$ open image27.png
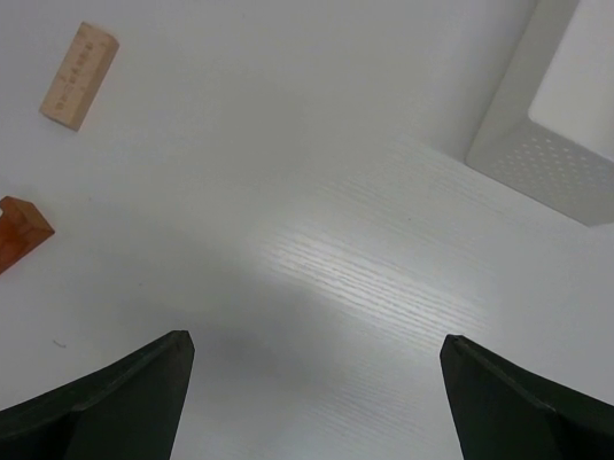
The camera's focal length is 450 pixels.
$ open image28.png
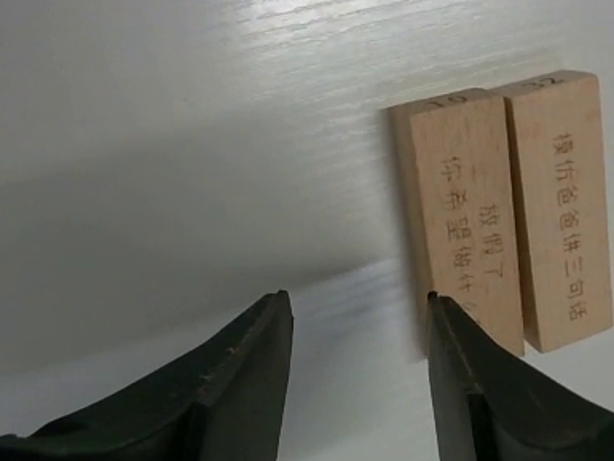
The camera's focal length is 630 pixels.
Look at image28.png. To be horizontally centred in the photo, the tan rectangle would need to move left.
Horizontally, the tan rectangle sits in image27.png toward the left.
